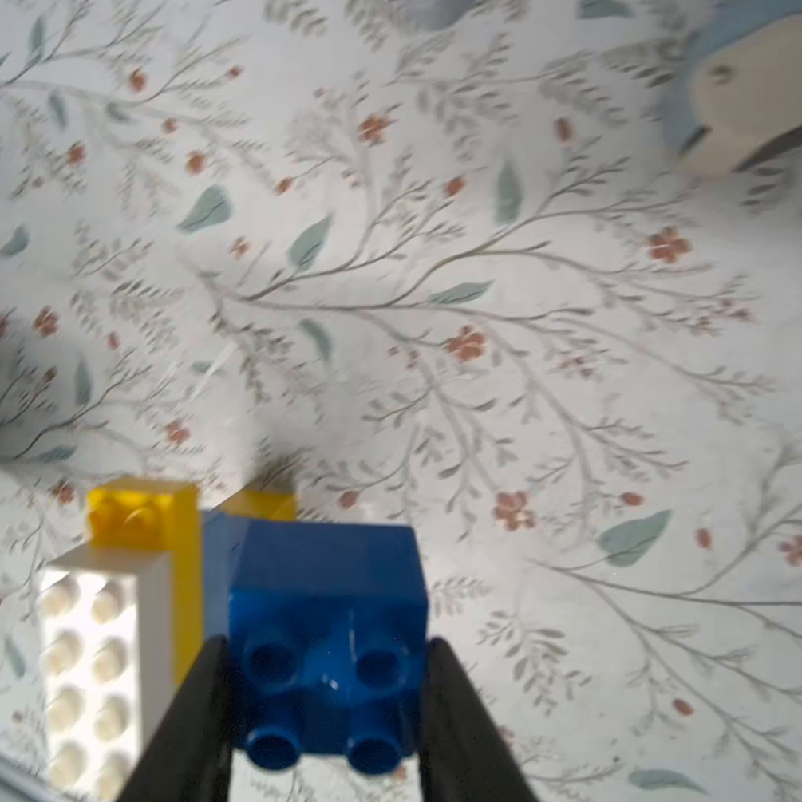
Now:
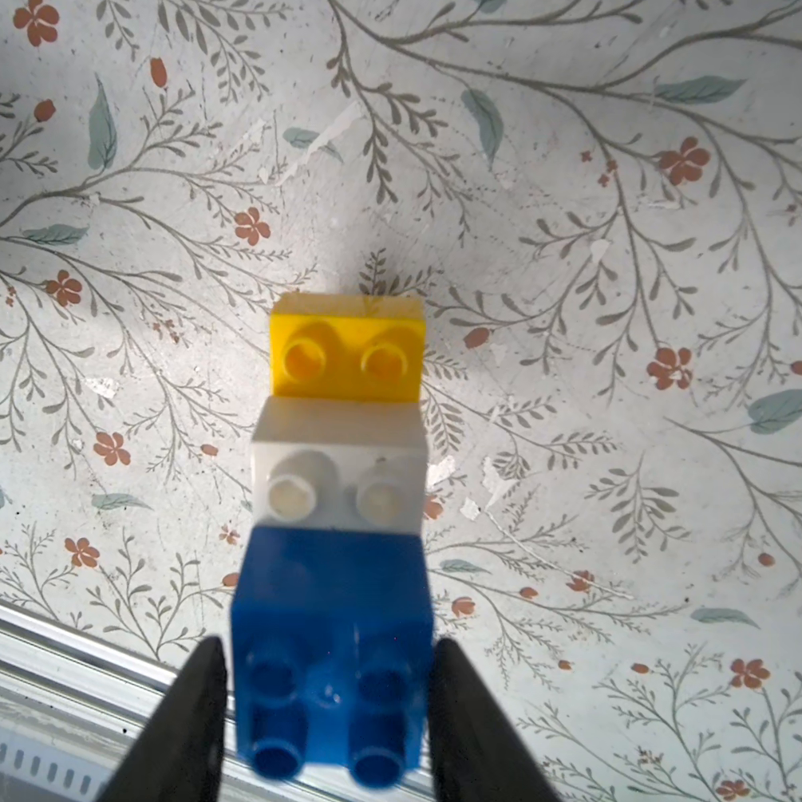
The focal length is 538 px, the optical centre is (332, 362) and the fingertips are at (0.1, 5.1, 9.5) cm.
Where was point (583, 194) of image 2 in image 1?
[399, 378]
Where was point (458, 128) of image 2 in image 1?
[301, 345]
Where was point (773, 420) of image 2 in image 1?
[626, 552]
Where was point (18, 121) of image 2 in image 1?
[36, 383]
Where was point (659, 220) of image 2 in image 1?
[462, 389]
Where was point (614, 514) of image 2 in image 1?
[510, 660]
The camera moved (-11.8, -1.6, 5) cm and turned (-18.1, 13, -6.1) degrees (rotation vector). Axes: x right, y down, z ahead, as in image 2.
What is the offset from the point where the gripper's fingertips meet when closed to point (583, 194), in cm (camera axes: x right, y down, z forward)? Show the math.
Match in image 1: (399, 378)
Lens distortion: small
Without the rotation = (399, 378) rotated by (18.1, -13, 6.1) degrees = (283, 204)
Parallax in x = 283 − 583 = -300 px
Pixels from centre = 283 − 332 = -49 px
Depth = (focal length × move right − pixels from centre × move ahead) ÷ parallax = (538 × (-11.8) − (-49) × 5) ÷ (-300) = (-6348.4 − (-245)) ÷ (-300) = -6103.4 ÷ (-300) = 20.3 cm
Right of the camera ≈ 9.5 cm
Down from the camera ≈ -5.9 cm
From the fingertips = (right, down, depth) − fingertips = (9.5, -5.9, 20.3) − (0.1, 5.1, 9.5) = (9.4, -11.0, 10.8) cm
Between the fingers? no
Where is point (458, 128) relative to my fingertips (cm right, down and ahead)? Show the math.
Match in image 1: (301, 345)
Lens distortion: small
Without the rotation = (301, 345) rotated by (18.1, -13, 6.1) degrees = (180, 151)
Parallax in x = 180 − 458 = -278 px
Pixels from centre = 180 − 332 = -152 px
Depth = (focal length × move right − pixels from centre × move ahead) ÷ parallax = (538 × (-11.8) − (-152) × 5) ÷ (-278) = (-6348.4 − (-760)) ÷ (-278) = -5588.4 ÷ (-278) = 20.1 cm
Right of the camera ≈ 4.7 cm
Down from the camera ≈ -8.1 cm
From the fingertips = (right, down, depth) − fingertips = (4.7, -8.1, 20.1) − (0.1, 5.1, 9.5) = (4.6, -13.2, 10.6) cm
Between the fingers? no
